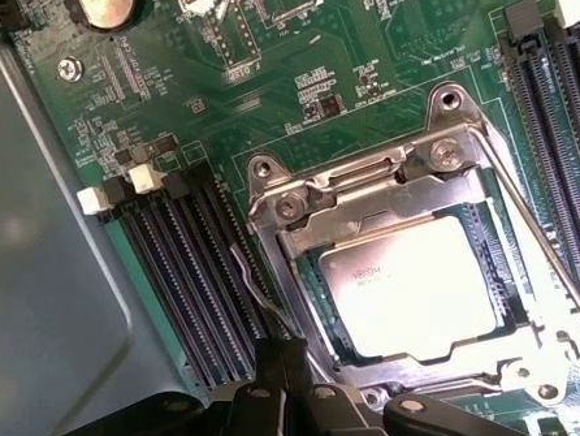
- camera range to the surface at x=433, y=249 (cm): 14.9
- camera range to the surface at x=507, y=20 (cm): 11.6
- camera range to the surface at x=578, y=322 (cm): 15.5
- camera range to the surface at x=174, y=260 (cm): 17.2
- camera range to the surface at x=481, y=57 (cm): 13.6
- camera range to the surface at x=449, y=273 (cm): 15.1
